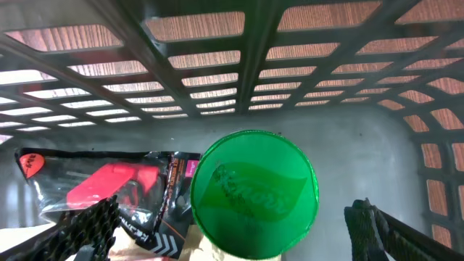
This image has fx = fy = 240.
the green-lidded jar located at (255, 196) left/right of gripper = right
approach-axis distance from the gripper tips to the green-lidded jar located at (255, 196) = 2 cm
